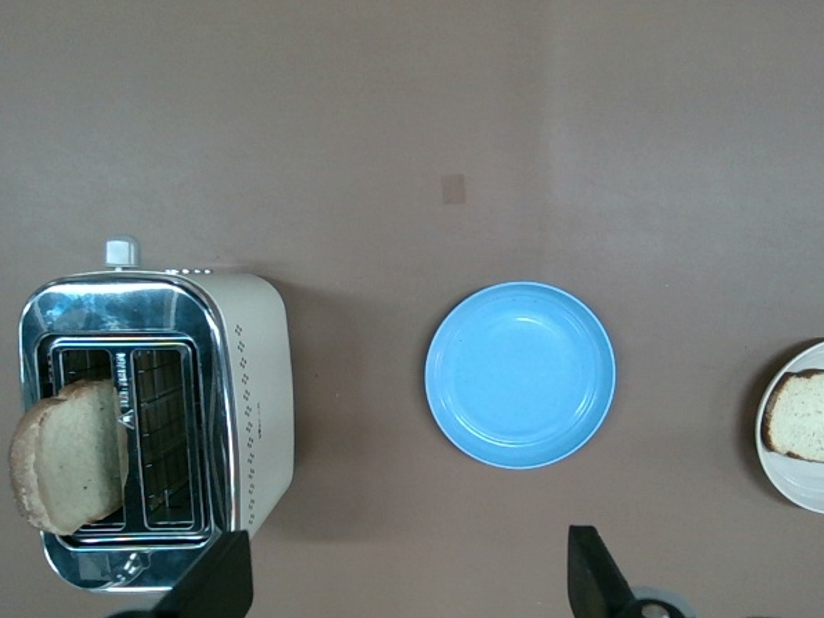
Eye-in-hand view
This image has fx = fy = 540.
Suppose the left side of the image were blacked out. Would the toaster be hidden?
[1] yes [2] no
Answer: 1
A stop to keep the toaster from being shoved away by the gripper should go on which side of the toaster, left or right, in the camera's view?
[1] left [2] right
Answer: 1
